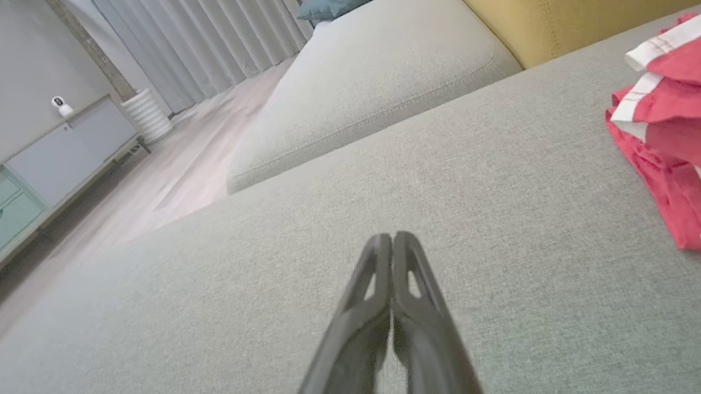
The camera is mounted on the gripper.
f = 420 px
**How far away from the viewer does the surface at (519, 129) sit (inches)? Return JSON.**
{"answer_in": 12.9}

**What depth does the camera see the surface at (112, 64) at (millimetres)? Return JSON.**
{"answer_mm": 3374}

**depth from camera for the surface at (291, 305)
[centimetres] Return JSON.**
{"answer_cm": 29.3}

